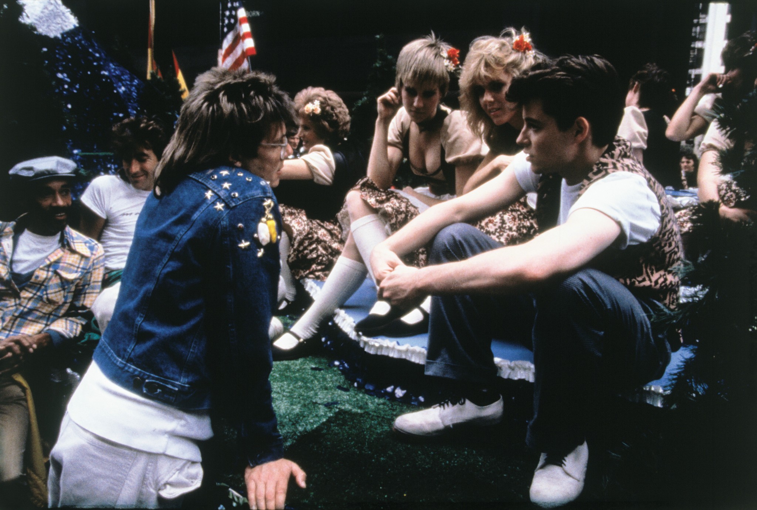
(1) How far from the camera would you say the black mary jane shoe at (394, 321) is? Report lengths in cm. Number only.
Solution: 192.0
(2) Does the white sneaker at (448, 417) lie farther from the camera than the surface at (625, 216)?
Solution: Yes.
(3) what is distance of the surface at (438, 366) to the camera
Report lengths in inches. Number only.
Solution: 59.9
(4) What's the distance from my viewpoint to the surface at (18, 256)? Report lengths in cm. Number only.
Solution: 145.9
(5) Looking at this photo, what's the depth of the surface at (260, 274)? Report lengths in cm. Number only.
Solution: 112.2
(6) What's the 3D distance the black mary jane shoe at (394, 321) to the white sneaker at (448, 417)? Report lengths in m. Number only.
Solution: 0.442
